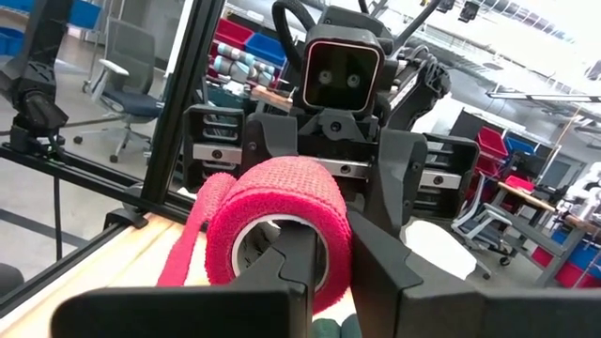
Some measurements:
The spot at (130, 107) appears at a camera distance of 2466 mm.
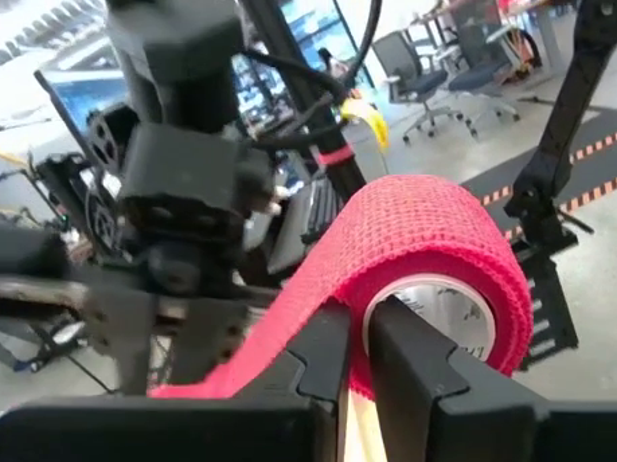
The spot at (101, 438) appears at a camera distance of 34 mm.
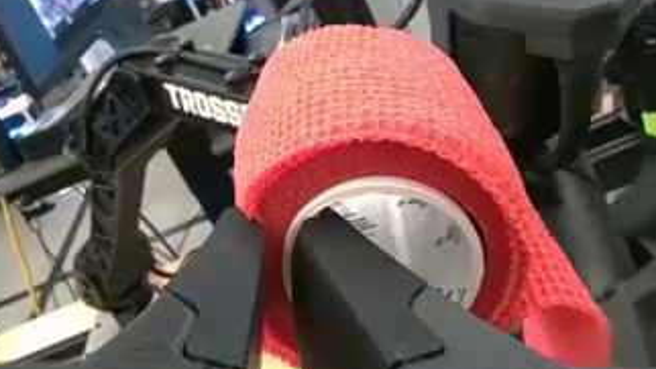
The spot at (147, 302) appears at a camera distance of 780 mm.
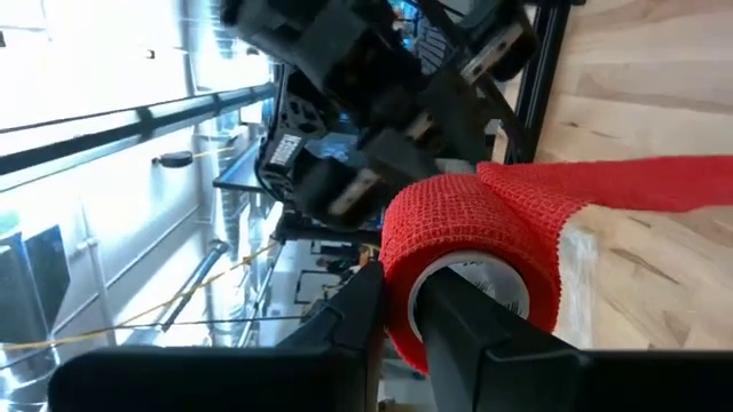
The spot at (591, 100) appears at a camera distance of 496 mm.
